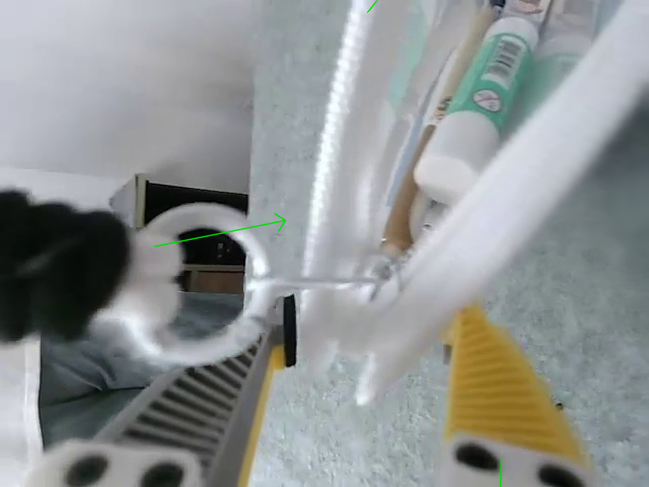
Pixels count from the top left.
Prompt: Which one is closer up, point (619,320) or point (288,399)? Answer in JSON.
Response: {"answer": "point (619,320)"}

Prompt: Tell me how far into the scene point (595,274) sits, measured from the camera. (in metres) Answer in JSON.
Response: {"answer_m": 0.196}

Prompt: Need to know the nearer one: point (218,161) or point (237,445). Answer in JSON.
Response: {"answer": "point (237,445)"}

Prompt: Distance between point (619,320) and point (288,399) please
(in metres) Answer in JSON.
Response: {"answer_m": 0.322}

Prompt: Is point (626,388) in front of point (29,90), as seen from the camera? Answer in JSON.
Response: {"answer": true}

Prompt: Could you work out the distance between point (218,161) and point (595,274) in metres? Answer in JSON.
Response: {"answer_m": 1.855}

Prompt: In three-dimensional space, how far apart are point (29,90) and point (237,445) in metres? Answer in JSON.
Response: {"answer_m": 1.678}

